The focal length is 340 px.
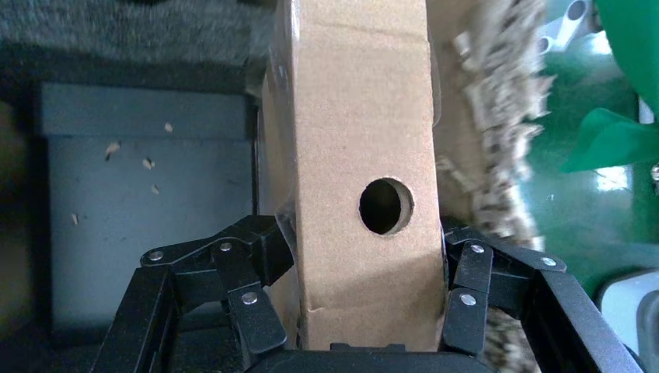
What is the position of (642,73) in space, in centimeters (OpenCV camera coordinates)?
(48.0, -18.1, 52.0)

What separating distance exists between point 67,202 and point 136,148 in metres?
0.07

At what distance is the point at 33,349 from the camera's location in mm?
270

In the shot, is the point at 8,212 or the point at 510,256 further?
the point at 8,212

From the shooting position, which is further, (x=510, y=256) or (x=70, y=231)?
(x=70, y=231)

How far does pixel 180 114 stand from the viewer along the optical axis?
301 millimetres

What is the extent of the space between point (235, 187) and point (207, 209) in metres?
0.03

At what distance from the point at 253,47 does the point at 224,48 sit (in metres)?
0.02

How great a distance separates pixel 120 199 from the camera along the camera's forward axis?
11.68 inches

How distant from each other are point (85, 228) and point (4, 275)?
6.0 centimetres

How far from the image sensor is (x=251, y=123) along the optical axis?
32.2cm

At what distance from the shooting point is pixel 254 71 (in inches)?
10.33

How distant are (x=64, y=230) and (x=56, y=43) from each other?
6.03 inches

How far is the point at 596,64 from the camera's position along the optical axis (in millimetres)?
667

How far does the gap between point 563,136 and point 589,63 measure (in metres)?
0.15

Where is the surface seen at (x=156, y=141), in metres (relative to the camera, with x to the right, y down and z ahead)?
(-0.156, -0.043, 0.300)

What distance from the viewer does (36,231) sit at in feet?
0.90

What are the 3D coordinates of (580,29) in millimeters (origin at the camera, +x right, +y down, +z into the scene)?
(479, -309, 646)

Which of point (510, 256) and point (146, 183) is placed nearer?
point (510, 256)

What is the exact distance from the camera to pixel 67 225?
0.28m

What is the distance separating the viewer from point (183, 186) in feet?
1.02
